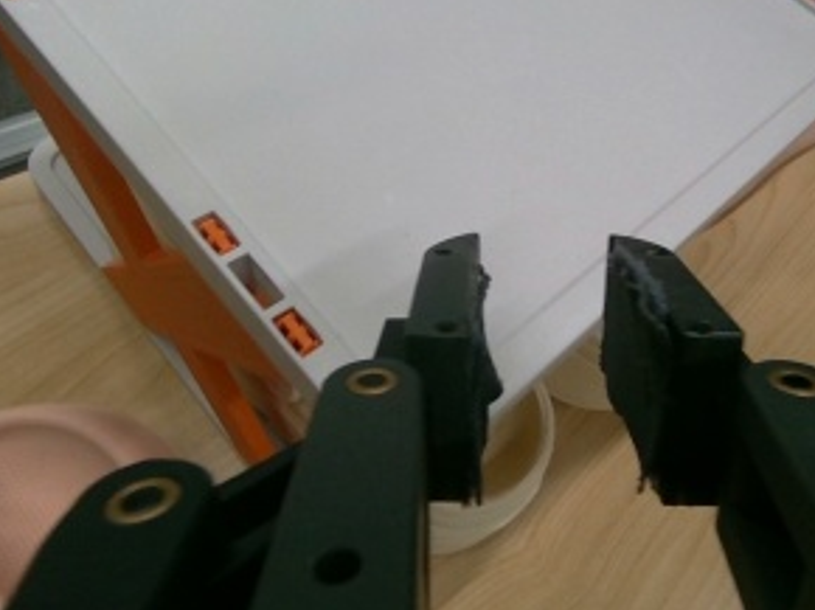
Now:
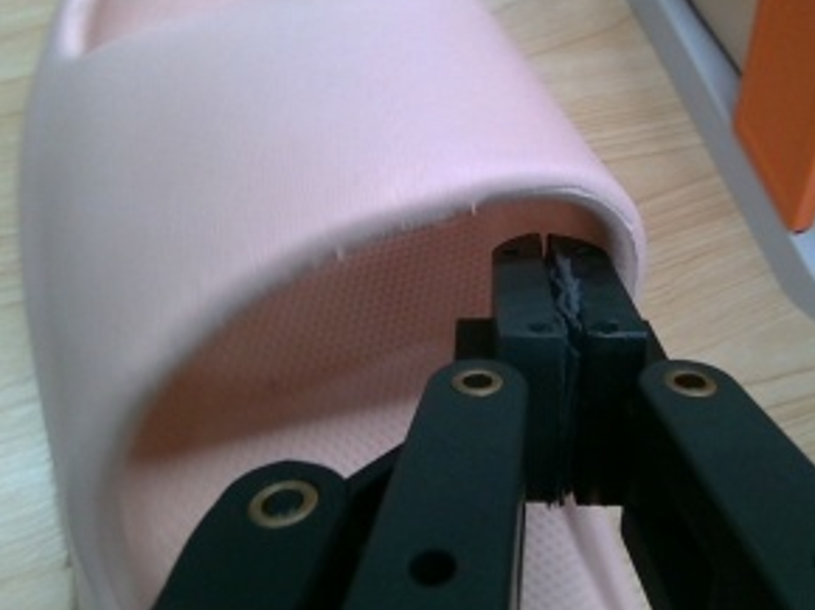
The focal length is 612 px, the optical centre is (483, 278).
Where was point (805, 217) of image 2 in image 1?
hidden
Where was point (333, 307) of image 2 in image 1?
out of view
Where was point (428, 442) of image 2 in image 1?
on the gripper
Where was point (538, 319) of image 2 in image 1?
on the gripper
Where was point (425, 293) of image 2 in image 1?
out of view
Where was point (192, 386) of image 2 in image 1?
out of view
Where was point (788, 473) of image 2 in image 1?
on the gripper
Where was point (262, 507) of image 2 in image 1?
on the gripper
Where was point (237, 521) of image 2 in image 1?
on the gripper
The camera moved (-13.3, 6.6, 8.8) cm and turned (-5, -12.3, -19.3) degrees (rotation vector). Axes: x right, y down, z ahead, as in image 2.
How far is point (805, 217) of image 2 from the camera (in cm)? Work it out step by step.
In image 1: hidden, so can't triangulate
Depth by eye ≈ 16.9 cm
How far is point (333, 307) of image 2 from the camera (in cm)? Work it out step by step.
In image 1: out of view, so can't triangulate
Depth by eye ≈ 13.9 cm
